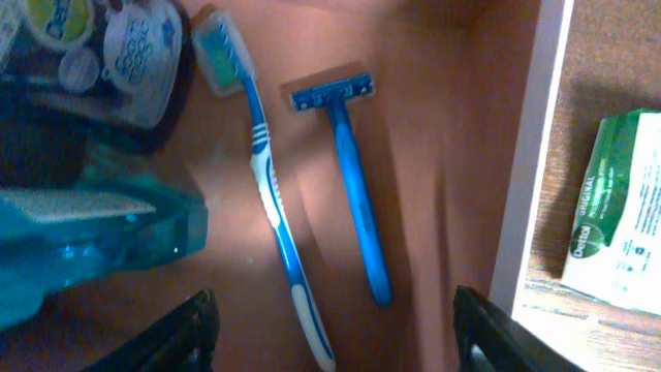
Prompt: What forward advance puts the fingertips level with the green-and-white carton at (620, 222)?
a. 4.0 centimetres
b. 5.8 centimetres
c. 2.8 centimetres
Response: b.

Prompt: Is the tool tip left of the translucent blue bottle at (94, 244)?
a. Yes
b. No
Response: b.

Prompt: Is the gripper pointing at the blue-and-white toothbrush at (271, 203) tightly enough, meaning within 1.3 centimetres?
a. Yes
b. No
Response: b.

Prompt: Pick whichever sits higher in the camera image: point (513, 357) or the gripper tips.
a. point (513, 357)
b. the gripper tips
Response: b.

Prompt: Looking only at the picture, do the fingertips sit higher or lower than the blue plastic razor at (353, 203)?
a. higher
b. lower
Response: b.

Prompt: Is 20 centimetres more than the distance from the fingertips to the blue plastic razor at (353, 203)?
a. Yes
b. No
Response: a.

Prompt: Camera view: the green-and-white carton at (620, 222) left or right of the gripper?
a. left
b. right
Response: b.

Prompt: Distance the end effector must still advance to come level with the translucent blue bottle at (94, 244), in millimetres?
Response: 12 millimetres

